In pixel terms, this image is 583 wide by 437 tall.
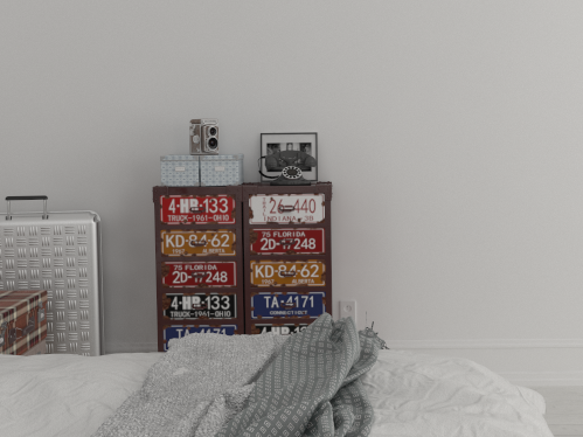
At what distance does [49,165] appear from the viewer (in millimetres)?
4690

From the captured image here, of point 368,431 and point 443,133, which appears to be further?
point 443,133

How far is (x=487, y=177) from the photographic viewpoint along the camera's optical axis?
15.1ft

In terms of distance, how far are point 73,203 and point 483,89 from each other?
6.26 feet

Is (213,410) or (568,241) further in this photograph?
(568,241)

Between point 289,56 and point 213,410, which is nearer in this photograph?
point 213,410

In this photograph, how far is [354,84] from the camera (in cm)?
460

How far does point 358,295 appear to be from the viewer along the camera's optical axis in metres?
4.68

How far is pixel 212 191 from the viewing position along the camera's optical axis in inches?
173

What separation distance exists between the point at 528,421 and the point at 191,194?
2.29 meters

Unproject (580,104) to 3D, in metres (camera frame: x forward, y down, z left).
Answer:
(4.56, -0.51, -1.28)

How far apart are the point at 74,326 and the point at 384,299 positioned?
4.50 ft

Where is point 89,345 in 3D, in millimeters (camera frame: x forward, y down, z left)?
(4489, 545, 869)

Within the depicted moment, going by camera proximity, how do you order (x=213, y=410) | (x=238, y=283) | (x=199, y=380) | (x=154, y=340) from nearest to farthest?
1. (x=213, y=410)
2. (x=199, y=380)
3. (x=238, y=283)
4. (x=154, y=340)

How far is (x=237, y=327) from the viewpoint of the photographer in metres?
4.43

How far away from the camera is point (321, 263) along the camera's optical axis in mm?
4385

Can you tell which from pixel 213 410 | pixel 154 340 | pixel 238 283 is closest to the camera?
pixel 213 410

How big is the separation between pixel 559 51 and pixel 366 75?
86cm

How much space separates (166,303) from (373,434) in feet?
7.81

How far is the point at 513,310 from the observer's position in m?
4.65

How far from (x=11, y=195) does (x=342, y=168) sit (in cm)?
150

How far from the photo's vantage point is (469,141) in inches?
181

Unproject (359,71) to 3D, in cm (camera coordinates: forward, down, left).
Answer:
(459, -65, -30)
